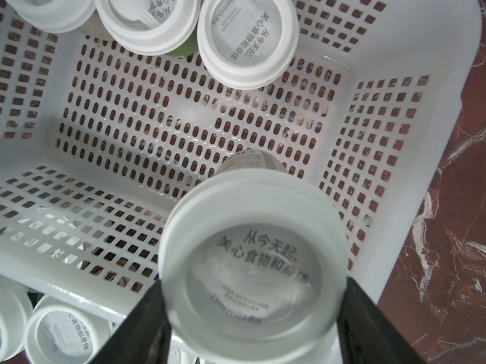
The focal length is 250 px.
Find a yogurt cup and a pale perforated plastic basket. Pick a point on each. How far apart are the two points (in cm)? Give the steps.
Yogurt cup: at (247, 33), depth ≈ 17.7 cm
Pale perforated plastic basket: at (65, 133), depth ≈ 26.2 cm
Gap across the image ≈ 20.2 cm
Depth gap = 26.2 - 17.7 = 8.5 cm
Distance = sqrt(gap across the image^2 + depth gap^2) = sqrt(20.2^2 + 8.5^2) = 21.9 cm
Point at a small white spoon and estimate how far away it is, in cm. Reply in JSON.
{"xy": [130, 2], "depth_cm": 17.7}
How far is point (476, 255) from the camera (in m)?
0.261
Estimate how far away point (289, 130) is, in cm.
25.4
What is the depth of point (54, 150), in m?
0.265
